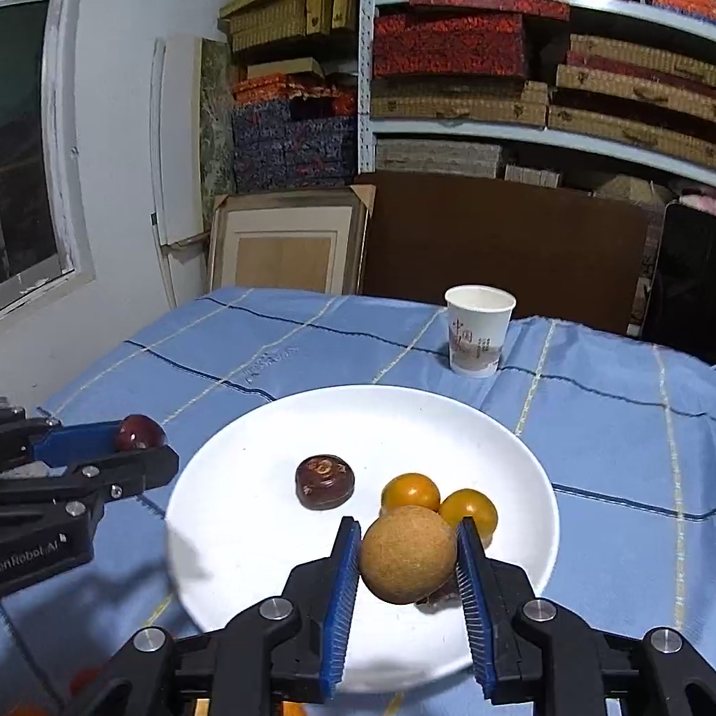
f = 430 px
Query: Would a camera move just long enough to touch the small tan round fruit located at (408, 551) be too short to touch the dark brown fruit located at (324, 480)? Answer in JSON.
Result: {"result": "yes"}
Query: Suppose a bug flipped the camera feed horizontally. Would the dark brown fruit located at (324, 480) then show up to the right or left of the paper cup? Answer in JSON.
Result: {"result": "right"}
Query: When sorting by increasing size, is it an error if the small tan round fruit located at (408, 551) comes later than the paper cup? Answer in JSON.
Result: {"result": "yes"}
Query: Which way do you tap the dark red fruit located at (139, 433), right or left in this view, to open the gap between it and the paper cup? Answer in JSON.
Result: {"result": "left"}
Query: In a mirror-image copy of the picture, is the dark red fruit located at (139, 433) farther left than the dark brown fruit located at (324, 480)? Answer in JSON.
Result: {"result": "no"}
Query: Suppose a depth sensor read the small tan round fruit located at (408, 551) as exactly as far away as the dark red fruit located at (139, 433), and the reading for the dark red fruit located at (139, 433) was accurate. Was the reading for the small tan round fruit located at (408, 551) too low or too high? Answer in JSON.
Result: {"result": "too high"}
